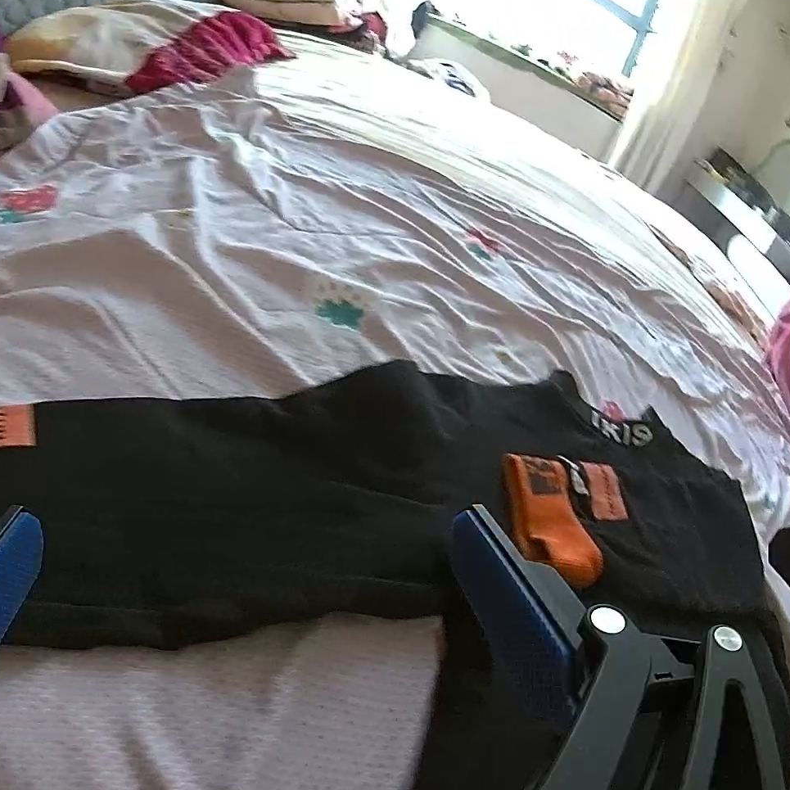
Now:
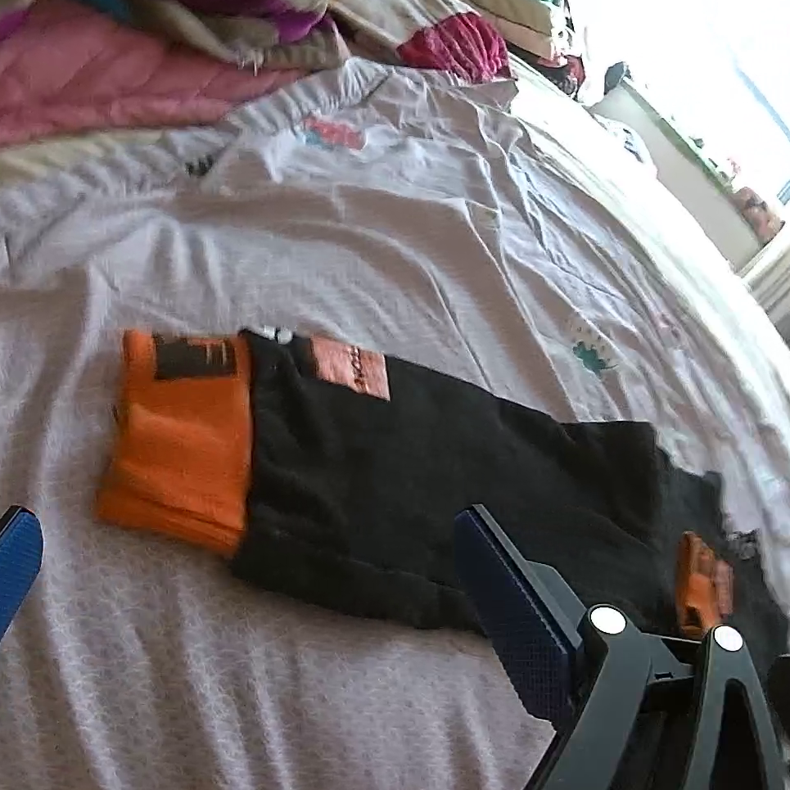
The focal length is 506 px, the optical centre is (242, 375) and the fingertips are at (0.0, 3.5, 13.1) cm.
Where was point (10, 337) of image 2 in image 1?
out of view
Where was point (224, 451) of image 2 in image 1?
out of view
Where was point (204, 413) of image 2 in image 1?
out of view
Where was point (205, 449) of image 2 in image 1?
out of view
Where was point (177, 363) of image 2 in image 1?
out of view
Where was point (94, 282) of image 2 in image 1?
out of view
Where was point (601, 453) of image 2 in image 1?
[325, 416]
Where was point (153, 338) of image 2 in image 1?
out of view
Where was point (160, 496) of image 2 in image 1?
out of view
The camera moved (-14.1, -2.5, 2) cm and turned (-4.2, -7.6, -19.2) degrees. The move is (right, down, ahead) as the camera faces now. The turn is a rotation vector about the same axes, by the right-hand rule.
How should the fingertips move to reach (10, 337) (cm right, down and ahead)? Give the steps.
In image 1: out of view, so can't triangulate
Estimated depth ≈ 17.2 cm
Right of the camera ≈ -8.6 cm
Down from the camera ≈ -1.4 cm
Offset = (right, down, depth) − fingertips = (-8.6, -1.4, 17.2) − (0.0, 3.5, 13.1) = (-8.6, -4.9, 4.1) cm
Is that point where the fingertips would close? no
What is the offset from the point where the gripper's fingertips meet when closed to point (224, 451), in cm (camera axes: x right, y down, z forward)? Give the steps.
In image 1: out of view, so can't triangulate
Estimated depth ≈ 17.4 cm
Right of the camera = (x − centre x) × depth ÷ focal length = (224 − 242) × 17.4 ÷ 506 = -0.6 cm
Down from the camera = (y − centre y) × depth ÷ focal length = (451 − 375) × 17.4 ÷ 506 = 2.6 cm
Offset = (right, down, depth) − fingertips = (-0.6, 2.6, 17.4) − (0.0, 3.5, 13.1) = (-0.6, -0.9, 4.3) cm
Is that point where the fingertips would close? no
